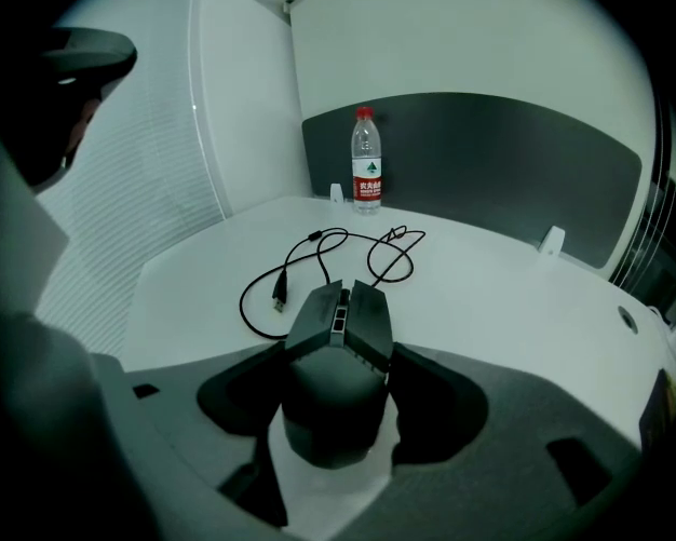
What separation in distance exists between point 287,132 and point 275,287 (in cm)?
70.8

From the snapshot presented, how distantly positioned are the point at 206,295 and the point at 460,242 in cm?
39.9

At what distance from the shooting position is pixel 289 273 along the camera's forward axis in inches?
8.33

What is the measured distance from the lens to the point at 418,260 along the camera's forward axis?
20.8 cm

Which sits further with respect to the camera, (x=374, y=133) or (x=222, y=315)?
(x=374, y=133)

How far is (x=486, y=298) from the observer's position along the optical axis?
14.2 centimetres

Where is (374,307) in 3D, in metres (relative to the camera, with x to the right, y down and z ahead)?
(0.026, 0.026, 0.114)

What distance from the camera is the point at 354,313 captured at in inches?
4.17

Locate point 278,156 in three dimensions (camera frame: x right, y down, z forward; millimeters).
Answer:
(-244, -464, 554)

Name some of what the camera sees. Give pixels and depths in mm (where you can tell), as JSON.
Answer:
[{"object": "cable", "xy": [307, 253]}, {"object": "dark divider", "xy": [509, 156]}, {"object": "mouse", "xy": [333, 327], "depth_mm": 98}, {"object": "bottle", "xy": [365, 160], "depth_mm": 273}]

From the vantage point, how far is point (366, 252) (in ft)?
0.772

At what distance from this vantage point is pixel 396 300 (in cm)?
16.0

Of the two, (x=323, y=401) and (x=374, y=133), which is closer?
(x=323, y=401)

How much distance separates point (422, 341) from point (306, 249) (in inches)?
8.05

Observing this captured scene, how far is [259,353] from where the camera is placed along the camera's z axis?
7.9 centimetres

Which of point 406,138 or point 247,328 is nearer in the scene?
point 247,328

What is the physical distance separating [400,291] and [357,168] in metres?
0.255

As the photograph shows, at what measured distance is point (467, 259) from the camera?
0.647ft
